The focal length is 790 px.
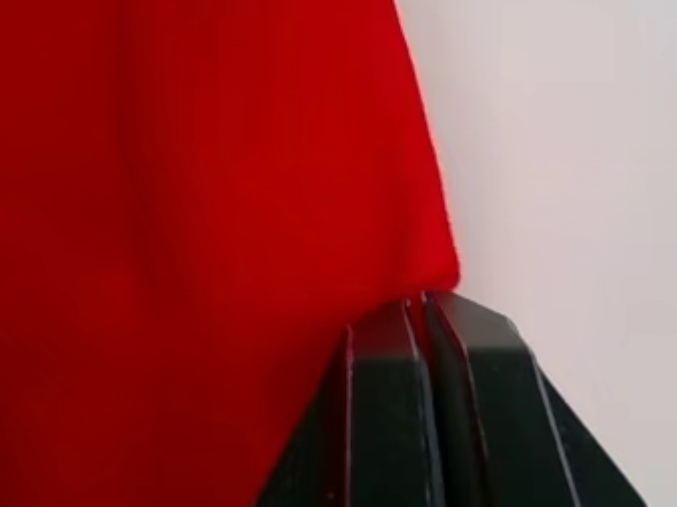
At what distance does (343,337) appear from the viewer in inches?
3.07

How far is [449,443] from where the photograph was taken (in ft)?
0.221

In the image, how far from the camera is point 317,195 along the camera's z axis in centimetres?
10.1

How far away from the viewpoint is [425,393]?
7.0cm

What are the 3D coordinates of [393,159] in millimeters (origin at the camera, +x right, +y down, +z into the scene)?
(7, -12, 103)

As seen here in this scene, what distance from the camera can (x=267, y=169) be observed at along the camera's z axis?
0.102 m

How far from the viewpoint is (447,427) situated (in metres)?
0.068

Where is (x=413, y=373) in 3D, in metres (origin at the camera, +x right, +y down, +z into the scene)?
(0.007, 0.011, 0.071)

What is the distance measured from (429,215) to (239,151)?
0.086 ft

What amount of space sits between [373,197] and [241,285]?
0.066 feet

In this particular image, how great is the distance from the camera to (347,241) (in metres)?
0.097

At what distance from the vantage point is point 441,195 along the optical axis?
0.102 metres

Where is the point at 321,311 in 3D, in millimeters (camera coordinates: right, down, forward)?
(-2, 7, 93)

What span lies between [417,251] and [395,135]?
18 millimetres

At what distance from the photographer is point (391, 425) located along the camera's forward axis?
66 millimetres
